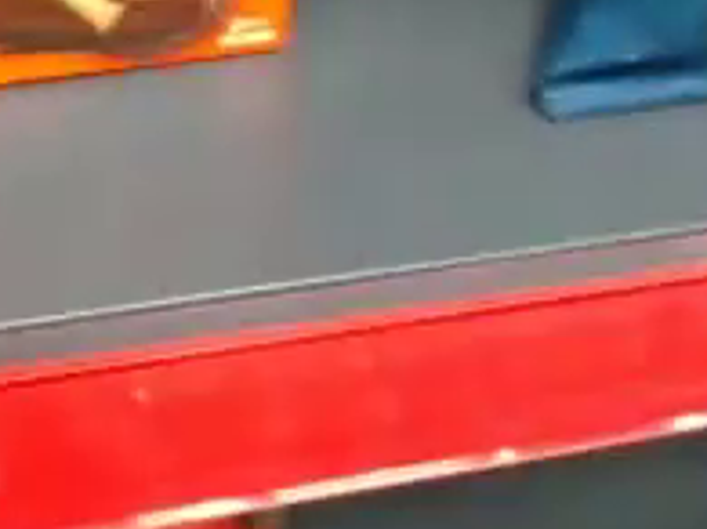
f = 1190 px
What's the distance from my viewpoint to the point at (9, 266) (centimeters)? The distance from the camera to the point at (9, 266) is 25.6cm.
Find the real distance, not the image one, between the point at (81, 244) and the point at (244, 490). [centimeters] The Euclidean distance from the point at (81, 244) to the point at (244, 490) measures 6.7cm.
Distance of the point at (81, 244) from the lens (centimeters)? The point at (81, 244) lies at roughly 26.4cm from the camera.
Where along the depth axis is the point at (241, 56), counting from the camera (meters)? The point at (241, 56) is at a depth of 0.325m.
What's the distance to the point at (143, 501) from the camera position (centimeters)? The point at (143, 501) lies at roughly 25.9cm from the camera.
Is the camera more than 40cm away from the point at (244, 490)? No.
